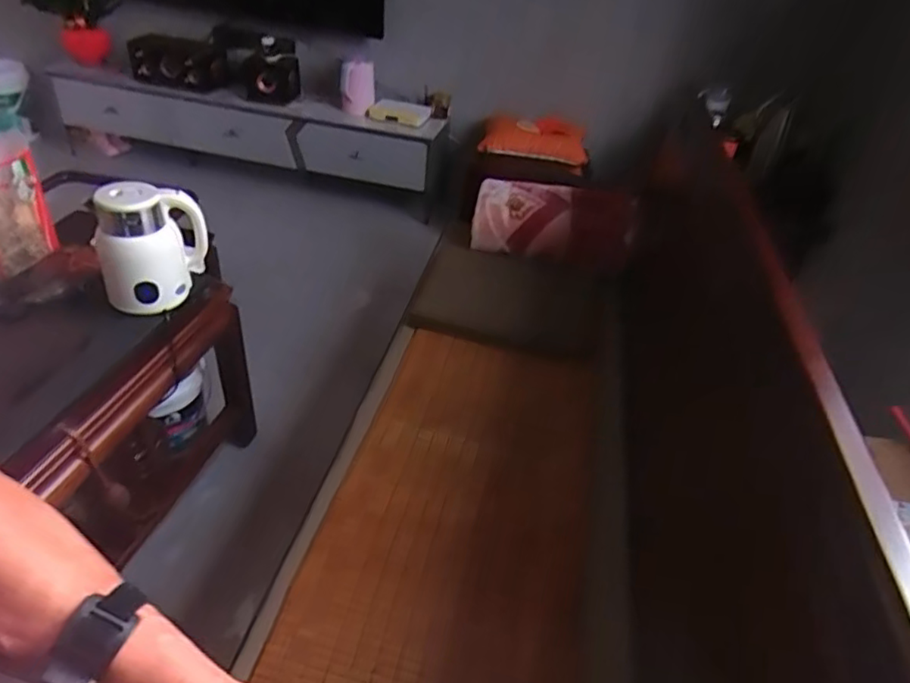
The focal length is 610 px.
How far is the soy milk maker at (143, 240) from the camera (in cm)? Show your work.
Opposite edges: (144, 181), (144, 316)
Real span ≈ 26.7 cm
Apparent span = 316 - 181 = 135 px
Depth = focal length · real span / apparent span = 610 · 26.7 / 135 = 120.6 cm
